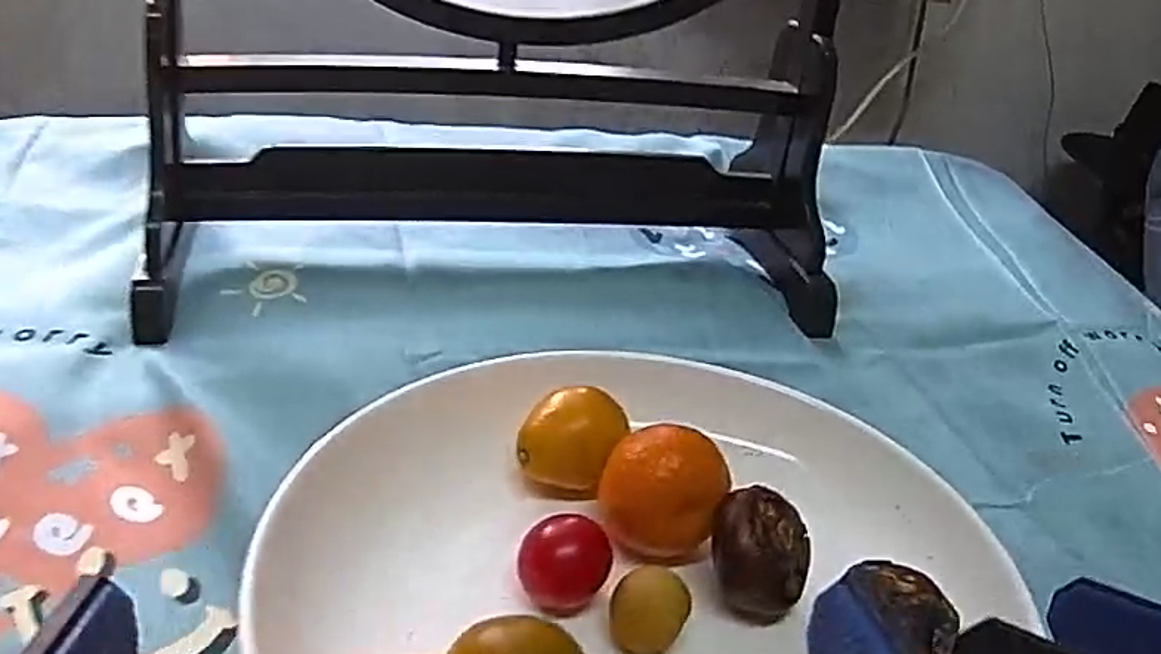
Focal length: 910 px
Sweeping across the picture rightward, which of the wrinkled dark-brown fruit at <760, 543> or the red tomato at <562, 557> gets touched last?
the wrinkled dark-brown fruit
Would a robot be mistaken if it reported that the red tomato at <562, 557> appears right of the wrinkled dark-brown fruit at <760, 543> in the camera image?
yes
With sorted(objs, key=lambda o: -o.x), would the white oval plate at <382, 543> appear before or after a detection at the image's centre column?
after
